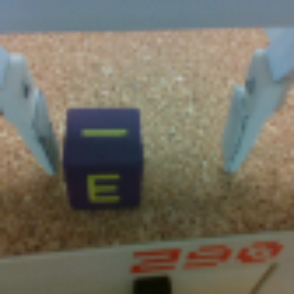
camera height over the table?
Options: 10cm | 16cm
16cm
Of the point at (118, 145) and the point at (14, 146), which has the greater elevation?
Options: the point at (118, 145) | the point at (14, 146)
the point at (118, 145)
